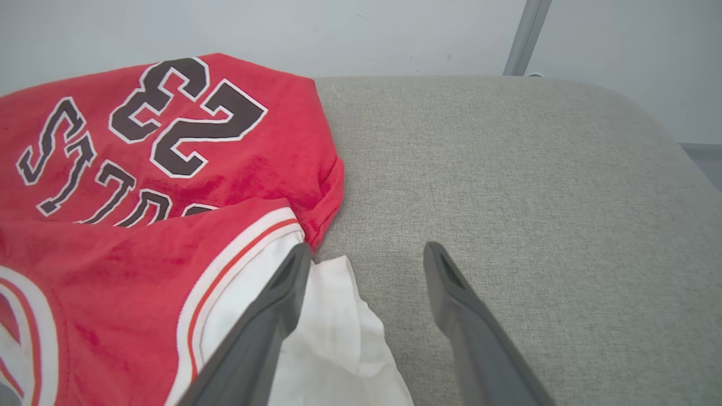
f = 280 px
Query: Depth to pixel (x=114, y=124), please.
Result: Close to 8.3 in.
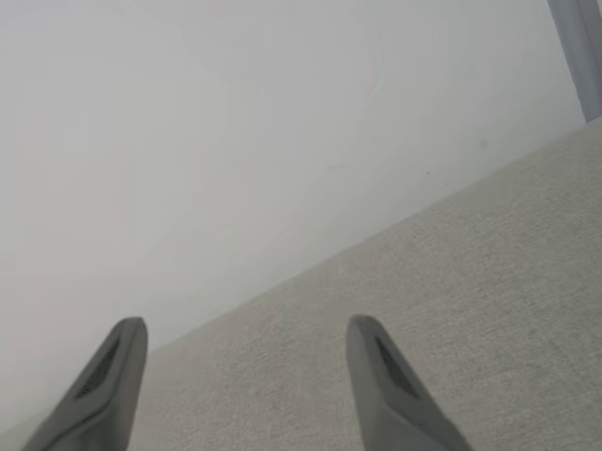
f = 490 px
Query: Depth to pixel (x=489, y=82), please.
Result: Close to 21.8 in.
